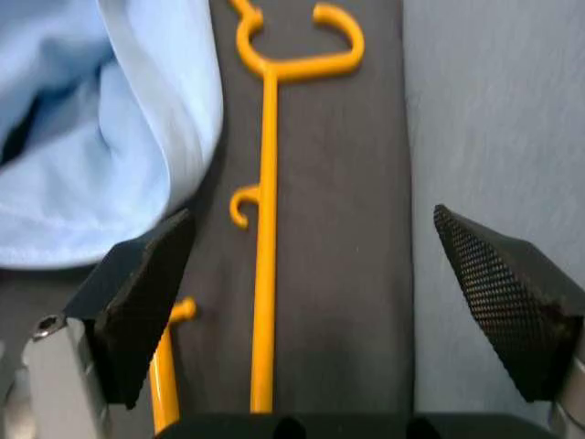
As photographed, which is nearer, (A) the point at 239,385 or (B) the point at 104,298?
(B) the point at 104,298

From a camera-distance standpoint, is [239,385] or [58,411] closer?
[58,411]

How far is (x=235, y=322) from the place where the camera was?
19.2 cm

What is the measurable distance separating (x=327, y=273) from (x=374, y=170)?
0.075 metres

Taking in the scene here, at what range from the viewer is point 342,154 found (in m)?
0.238

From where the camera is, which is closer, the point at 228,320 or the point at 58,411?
the point at 58,411

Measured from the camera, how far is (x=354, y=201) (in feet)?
0.740

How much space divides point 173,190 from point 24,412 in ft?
0.402

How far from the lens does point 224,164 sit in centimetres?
22.6

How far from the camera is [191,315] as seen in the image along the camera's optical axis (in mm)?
184

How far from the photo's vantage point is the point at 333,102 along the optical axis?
0.825ft

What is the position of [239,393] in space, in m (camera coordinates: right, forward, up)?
(-0.030, 0.179, -0.078)

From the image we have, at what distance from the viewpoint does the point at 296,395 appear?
181 mm

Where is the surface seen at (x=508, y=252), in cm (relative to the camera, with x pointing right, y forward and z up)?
(6.4, 8.6, -0.7)

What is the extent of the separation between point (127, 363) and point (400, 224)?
0.636ft

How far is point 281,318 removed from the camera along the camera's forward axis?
19.5cm

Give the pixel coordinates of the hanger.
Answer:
[266, 228]
